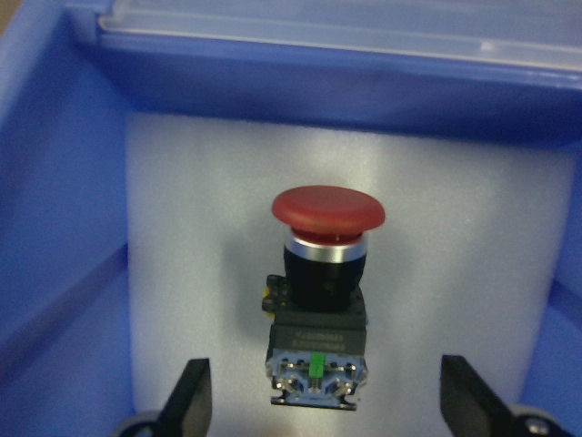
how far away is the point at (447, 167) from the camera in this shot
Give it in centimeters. 16.8 cm
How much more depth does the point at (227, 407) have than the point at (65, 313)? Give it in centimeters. 6.1 cm
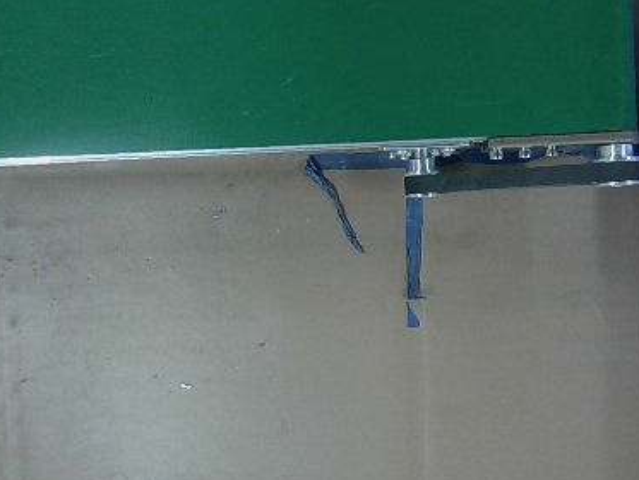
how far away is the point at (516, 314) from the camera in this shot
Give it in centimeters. 47.8 cm
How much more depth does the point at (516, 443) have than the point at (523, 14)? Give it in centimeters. 7.2 cm
